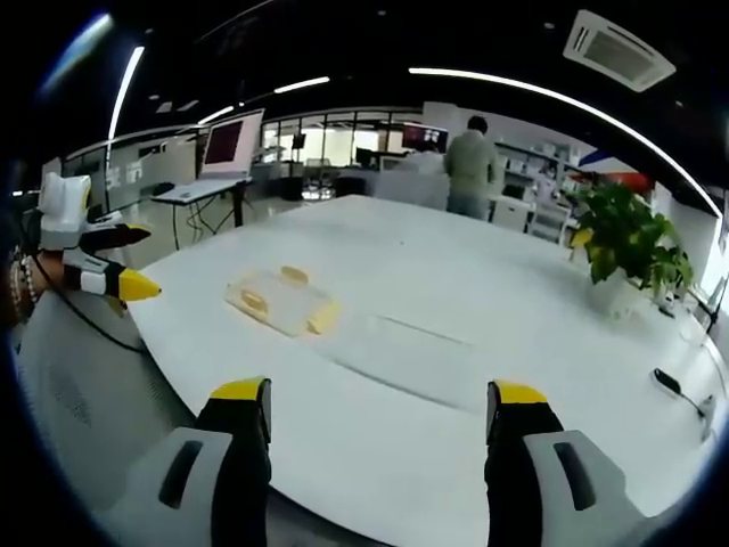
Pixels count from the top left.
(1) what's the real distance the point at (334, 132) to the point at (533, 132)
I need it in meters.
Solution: Approximately 4.60 metres.
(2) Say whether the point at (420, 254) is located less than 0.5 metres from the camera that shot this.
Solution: No.
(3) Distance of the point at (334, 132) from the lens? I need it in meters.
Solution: Approximately 4.87 metres.
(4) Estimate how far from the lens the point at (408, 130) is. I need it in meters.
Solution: Approximately 2.96 metres.
